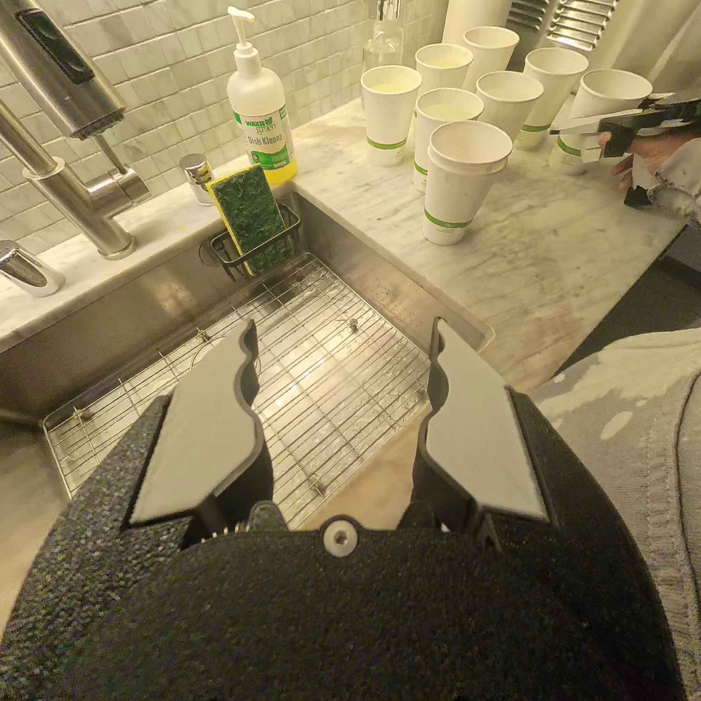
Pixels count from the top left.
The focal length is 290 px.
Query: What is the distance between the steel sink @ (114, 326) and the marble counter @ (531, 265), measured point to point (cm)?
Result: It's about 63.6 centimetres.
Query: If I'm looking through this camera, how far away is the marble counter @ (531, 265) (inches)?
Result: About 15.9 inches.
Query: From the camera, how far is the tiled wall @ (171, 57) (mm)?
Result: Roughly 400 millimetres.
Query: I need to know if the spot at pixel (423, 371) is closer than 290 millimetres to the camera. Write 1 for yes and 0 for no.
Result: 0
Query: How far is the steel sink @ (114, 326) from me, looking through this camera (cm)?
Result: About 47.1 centimetres from the camera.
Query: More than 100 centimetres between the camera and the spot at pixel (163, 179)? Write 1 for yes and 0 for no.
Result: 0
